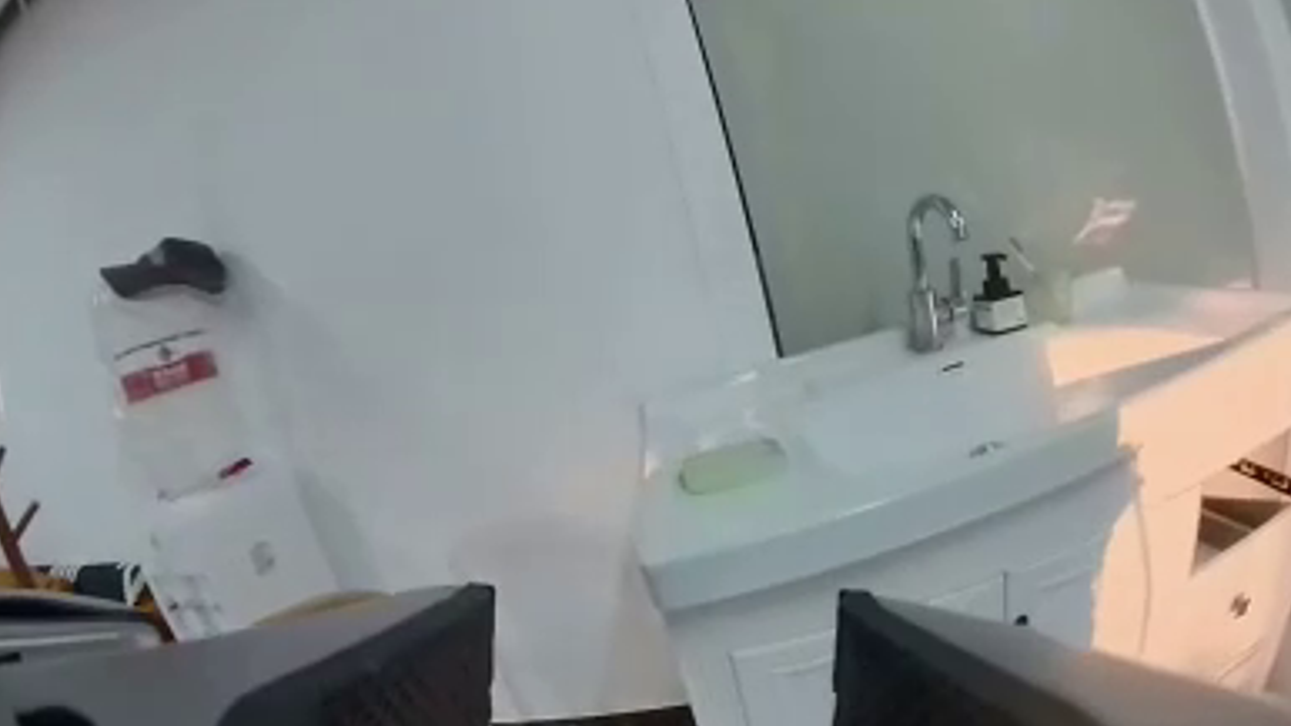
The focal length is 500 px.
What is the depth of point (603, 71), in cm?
84.4
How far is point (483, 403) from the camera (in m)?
0.930
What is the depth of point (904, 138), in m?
0.976
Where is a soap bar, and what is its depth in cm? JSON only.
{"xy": [730, 466], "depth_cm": 59.6}
